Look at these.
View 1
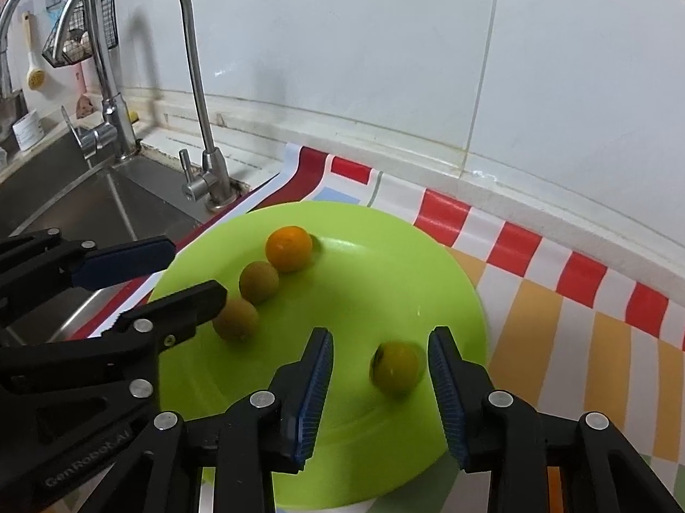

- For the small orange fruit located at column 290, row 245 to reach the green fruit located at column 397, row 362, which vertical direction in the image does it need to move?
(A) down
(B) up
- (A) down
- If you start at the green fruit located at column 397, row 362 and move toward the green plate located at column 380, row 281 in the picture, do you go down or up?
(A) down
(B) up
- (B) up
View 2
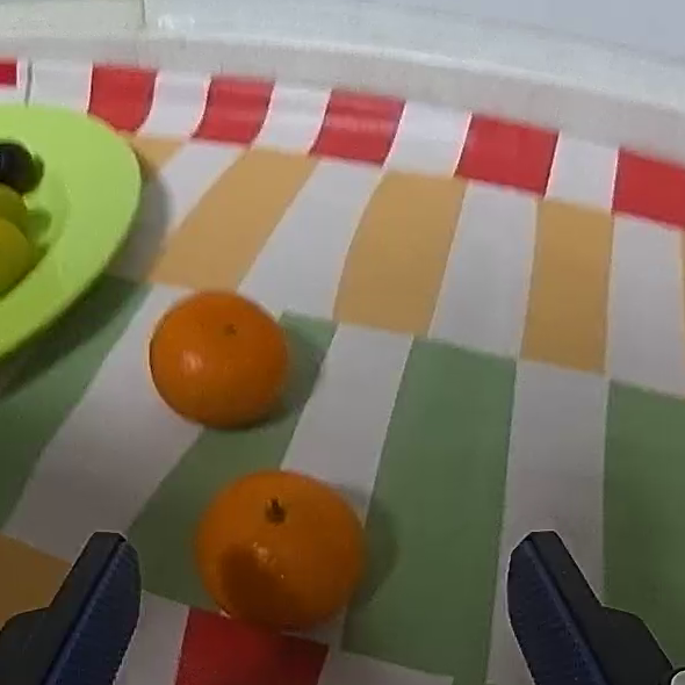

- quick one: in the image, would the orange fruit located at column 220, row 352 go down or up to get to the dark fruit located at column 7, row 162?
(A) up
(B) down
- (A) up
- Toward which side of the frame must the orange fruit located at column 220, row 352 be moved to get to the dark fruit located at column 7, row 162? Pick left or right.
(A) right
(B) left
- (B) left
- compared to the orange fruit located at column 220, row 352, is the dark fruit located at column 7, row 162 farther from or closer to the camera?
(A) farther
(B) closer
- (A) farther
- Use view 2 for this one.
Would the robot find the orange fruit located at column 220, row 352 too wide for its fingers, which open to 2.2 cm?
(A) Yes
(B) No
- (A) Yes
